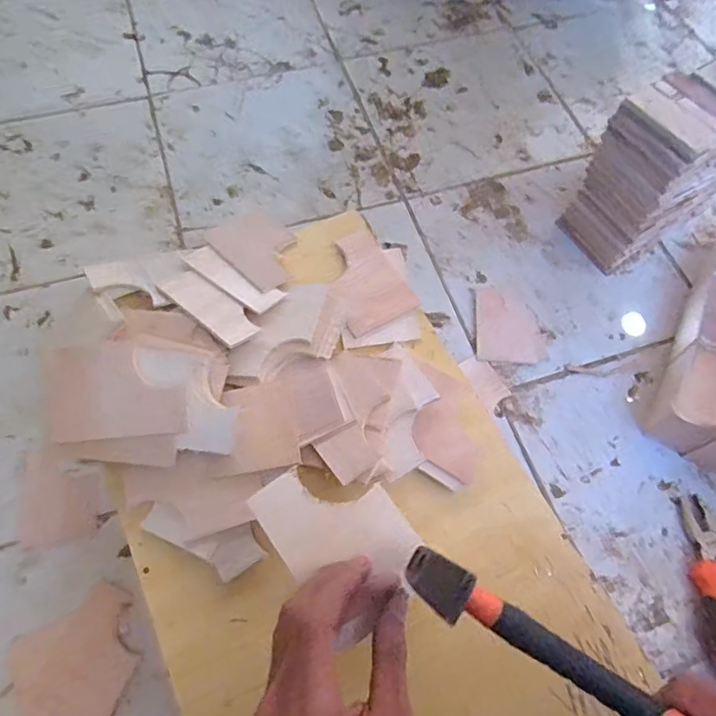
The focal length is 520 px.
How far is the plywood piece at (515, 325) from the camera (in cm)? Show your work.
Opposite edges: (495, 287), (495, 363)
Physical size ≈ 9.2 cm
Size in the image = 363 - 287 = 76 px
Distance = focal length * physical size / size in the image = 520 * 9.2 / 76 = 62.9 cm
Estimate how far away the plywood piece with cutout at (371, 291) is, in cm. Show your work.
Opposite edges: (344, 236), (386, 324)
Physical size ≈ 9.0 cm
Size in the image = sqrt((386 - 344)^2 + (324 - 236)^2) = 98 px
Distance = focal length * physical size / size in the image = 520 * 9.0 / 98 = 47.8 cm
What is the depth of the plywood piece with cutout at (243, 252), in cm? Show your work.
Opposite edges: (216, 226), (282, 284)
Physical size ≈ 8.4 cm
Size in the image = sqrt((282 - 216)^2 + (284 - 226)^2) = 88 px
Distance = focal length * physical size / size in the image = 520 * 8.4 / 88 = 49.6 cm
